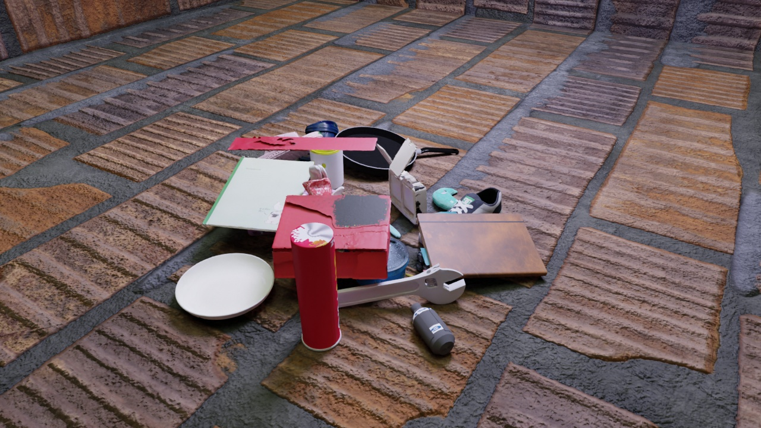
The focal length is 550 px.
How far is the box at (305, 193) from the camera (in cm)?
123.1
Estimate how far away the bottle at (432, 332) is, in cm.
94.3
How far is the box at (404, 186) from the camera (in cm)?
123.1
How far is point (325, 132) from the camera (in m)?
1.49
